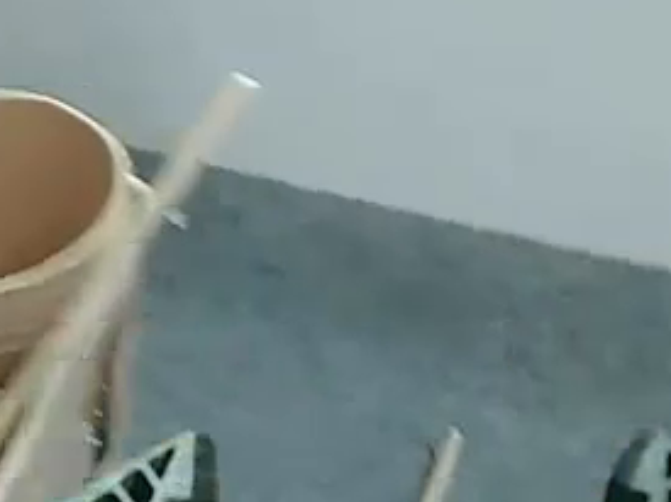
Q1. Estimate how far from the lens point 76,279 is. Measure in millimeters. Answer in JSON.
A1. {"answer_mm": 286}

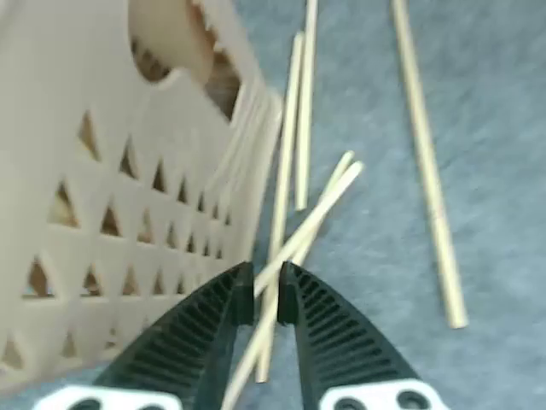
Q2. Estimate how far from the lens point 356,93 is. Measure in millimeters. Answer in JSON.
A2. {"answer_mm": 223}

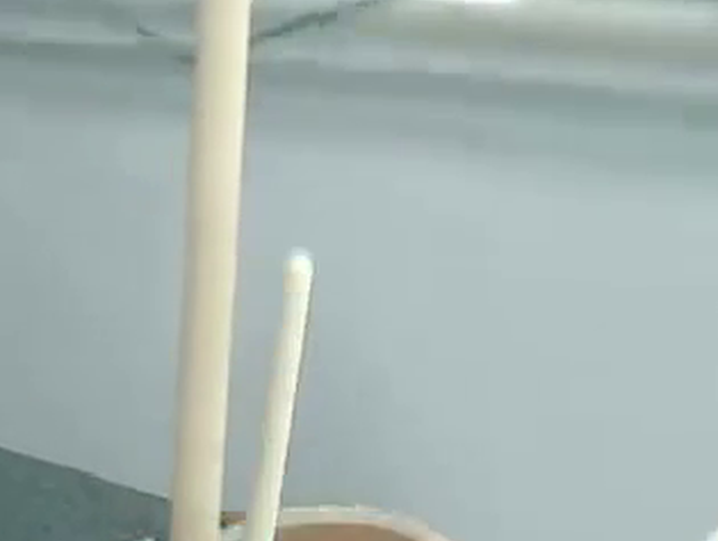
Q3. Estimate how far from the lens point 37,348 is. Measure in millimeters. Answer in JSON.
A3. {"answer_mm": 575}

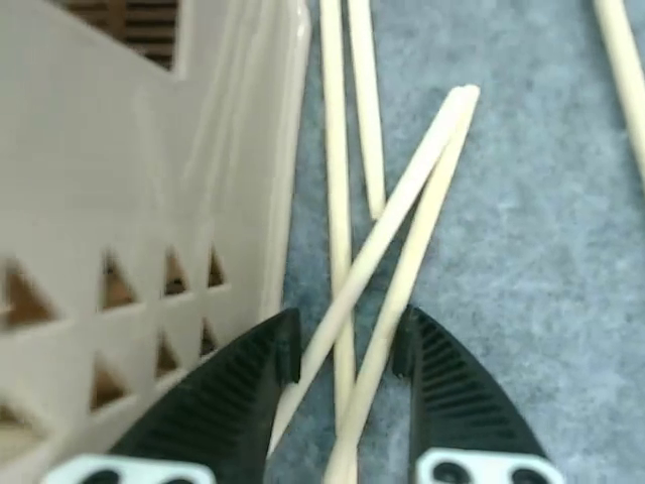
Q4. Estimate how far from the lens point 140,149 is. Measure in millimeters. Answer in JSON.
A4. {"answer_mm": 92}

